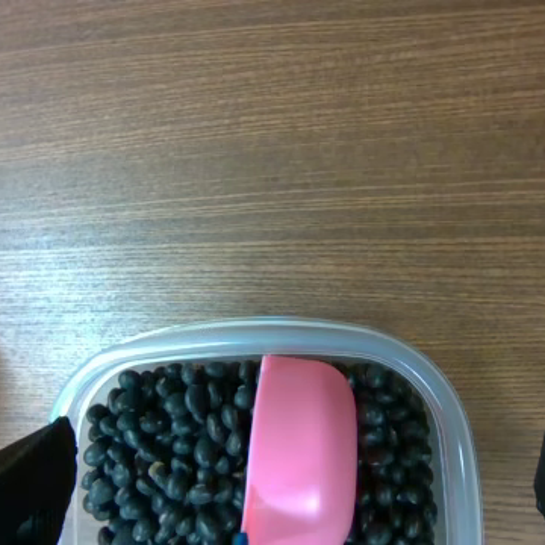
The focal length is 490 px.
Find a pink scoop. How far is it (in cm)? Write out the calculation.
Pixel: (300, 477)
Edge pixels: (250, 449), (356, 458)
Apparent size = sqrt((356 - 250)**2 + (458 - 449)**2) = 106 px
Physical size ~ 3.4 cm
Depth = focal length * physical size / apparent size = 490 * 3.4 / 106 = 15.7 cm
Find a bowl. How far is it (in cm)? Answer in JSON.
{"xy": [244, 338], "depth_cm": 18.0}
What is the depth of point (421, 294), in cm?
23.9
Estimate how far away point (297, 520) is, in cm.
15.1
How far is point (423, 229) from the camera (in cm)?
24.3
